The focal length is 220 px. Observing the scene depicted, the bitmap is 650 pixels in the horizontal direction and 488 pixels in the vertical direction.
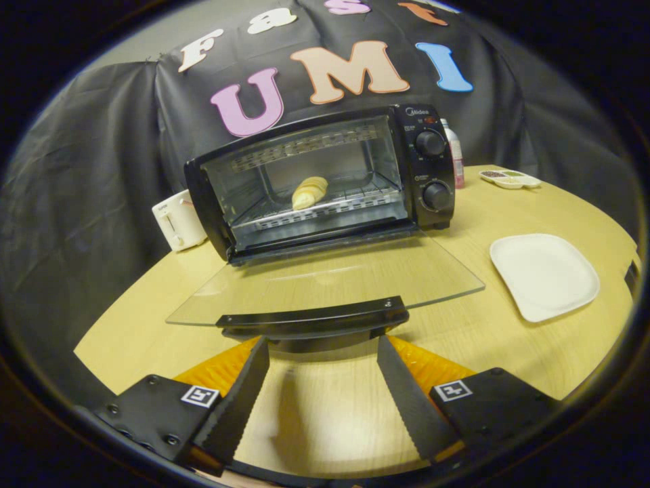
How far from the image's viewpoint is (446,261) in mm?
231

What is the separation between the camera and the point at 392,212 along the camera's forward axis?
29.4 centimetres

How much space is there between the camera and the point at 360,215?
302mm

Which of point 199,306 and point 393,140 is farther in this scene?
point 199,306

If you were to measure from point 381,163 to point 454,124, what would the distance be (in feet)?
1.779

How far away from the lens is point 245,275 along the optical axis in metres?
0.304

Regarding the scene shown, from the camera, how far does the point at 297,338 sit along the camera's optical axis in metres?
0.137

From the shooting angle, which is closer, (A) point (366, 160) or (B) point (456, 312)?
(B) point (456, 312)

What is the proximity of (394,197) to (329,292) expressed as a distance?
164 millimetres

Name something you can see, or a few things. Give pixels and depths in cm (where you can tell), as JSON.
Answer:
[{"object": "desk", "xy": [481, 325], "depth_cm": 14.1}, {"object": "black toaster oven", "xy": [326, 179]}, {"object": "door handle", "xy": [313, 317], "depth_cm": 13.3}]

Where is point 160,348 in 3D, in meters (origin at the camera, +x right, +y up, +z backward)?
(-0.211, -0.149, -0.192)

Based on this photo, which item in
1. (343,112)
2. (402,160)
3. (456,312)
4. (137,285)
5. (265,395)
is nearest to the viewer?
(265,395)

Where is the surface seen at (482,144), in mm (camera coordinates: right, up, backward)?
(577, 431, -579)

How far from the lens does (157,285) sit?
1.188 feet

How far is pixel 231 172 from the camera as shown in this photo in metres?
0.308

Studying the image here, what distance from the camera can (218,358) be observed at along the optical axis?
0.327 feet

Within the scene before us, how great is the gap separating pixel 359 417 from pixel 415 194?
270 millimetres

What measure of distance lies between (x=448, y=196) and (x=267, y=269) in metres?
0.273
